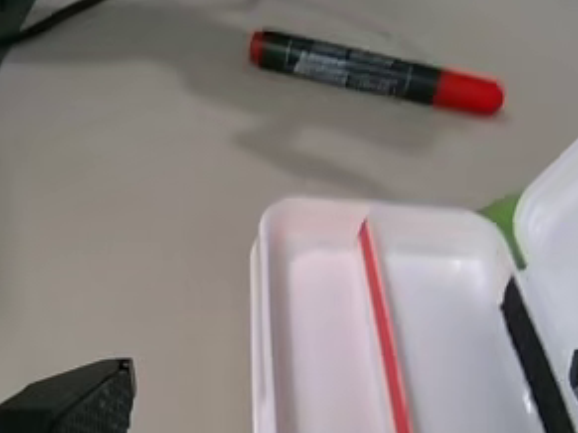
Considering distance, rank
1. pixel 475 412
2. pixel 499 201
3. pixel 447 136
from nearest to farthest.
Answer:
pixel 475 412 → pixel 499 201 → pixel 447 136

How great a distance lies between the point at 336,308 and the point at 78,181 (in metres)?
0.104

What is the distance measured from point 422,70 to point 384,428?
0.187m

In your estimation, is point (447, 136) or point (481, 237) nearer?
point (481, 237)

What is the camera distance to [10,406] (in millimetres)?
78

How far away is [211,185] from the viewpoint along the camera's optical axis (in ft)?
0.911

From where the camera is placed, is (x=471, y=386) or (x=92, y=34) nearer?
(x=471, y=386)

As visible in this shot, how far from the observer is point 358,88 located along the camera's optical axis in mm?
346

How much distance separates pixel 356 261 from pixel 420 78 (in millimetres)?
124

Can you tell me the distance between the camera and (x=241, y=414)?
19.8 centimetres

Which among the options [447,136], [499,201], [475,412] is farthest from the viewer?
[447,136]

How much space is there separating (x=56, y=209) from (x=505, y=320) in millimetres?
146

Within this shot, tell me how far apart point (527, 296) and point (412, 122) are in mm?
130

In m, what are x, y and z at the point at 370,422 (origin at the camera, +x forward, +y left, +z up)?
(0.198, -0.021, -0.053)

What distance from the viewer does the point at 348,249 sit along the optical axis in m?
0.247

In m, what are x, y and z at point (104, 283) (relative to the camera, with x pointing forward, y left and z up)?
(0.232, 0.054, -0.020)

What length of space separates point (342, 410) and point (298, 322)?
1.28 inches

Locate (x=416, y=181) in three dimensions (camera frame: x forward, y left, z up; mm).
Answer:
(296, -47, 12)

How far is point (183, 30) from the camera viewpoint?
1.226ft

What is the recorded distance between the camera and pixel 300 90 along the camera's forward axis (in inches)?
13.47

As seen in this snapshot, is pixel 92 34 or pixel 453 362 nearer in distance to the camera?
pixel 453 362

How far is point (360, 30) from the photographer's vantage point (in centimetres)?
39.2

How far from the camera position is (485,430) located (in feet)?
0.649
